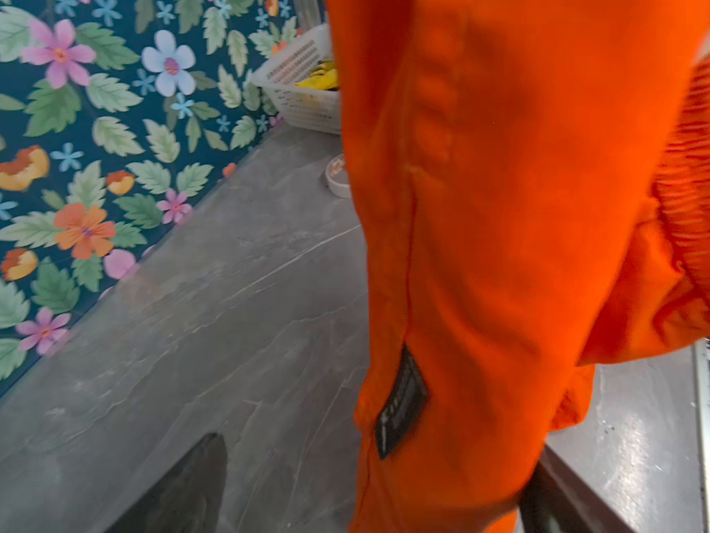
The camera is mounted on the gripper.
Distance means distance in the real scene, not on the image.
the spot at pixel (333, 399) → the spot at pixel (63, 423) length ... 12.5 inches.
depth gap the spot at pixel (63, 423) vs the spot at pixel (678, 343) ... 10.5 inches.
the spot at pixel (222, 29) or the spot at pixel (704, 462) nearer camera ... The spot at pixel (704, 462).
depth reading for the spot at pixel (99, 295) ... 21.9 inches.
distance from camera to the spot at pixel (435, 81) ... 2.2 inches.
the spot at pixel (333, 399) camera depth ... 15.0 inches.
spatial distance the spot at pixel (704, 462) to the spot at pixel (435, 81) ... 16.2 inches.
